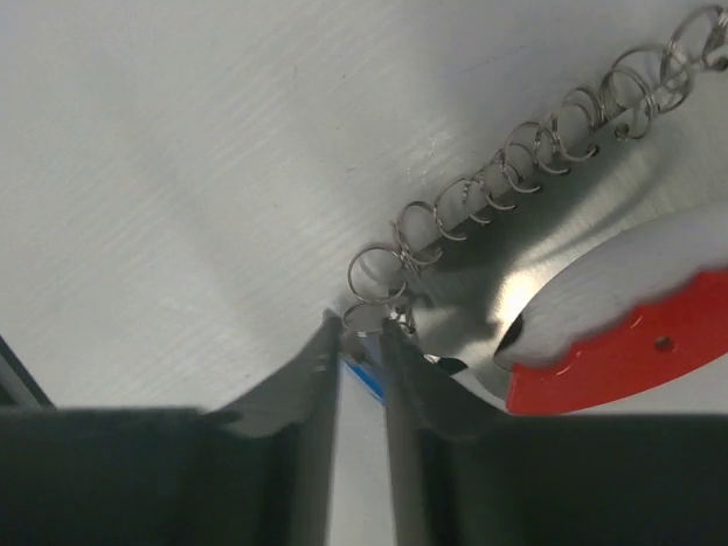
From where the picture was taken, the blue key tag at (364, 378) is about 19.5 cm away.
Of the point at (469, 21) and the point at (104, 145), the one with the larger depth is the point at (104, 145).
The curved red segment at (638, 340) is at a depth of 16.6 cm.
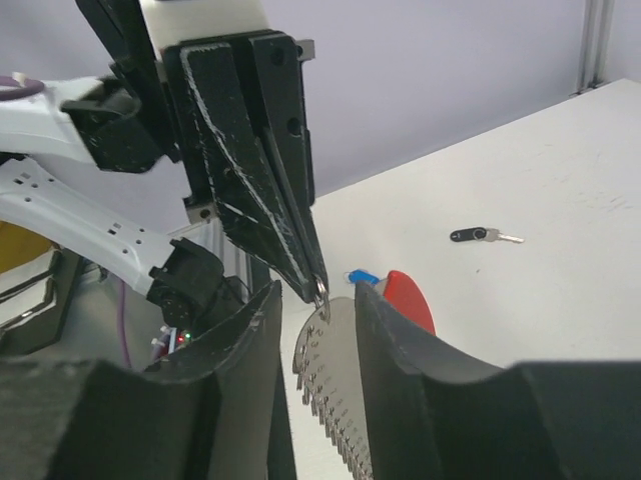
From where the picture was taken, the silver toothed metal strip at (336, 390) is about 17.7 cm away.
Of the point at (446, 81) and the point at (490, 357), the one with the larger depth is the point at (446, 81).
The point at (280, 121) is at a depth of 18.6 cm.
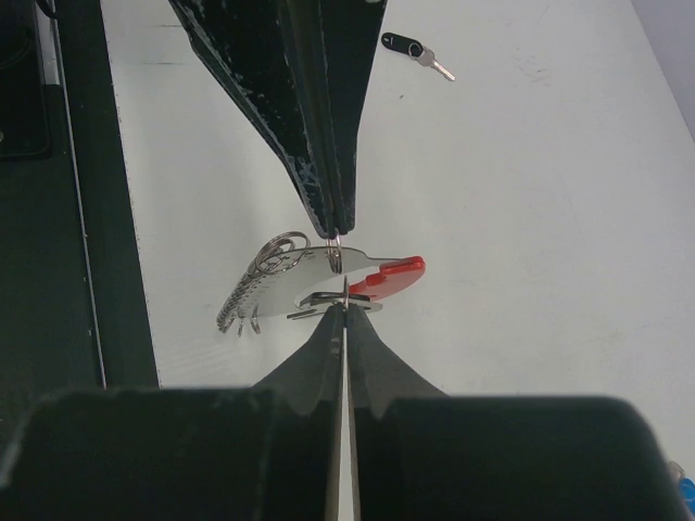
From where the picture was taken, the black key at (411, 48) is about 45.6 cm away.
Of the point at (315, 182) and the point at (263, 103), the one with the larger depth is the point at (315, 182).
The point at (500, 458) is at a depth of 3.0 cm.
